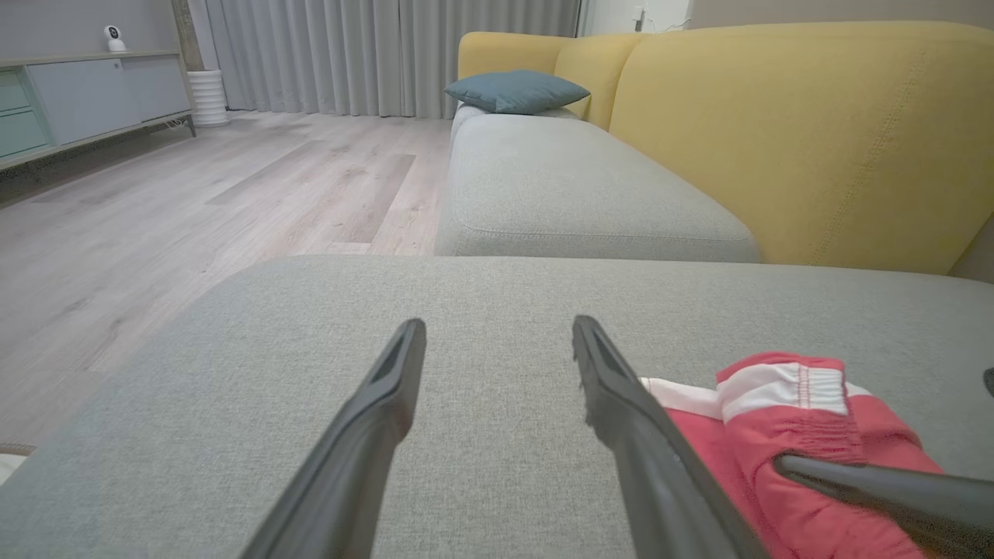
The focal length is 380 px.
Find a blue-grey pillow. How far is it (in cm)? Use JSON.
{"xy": [523, 92], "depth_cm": 153.7}
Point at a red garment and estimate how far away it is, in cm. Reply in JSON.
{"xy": [785, 406], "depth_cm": 17.3}
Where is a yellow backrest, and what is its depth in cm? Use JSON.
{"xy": [819, 121], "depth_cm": 58.1}
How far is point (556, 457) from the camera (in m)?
0.218
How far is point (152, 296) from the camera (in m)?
0.948
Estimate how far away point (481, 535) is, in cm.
18.3
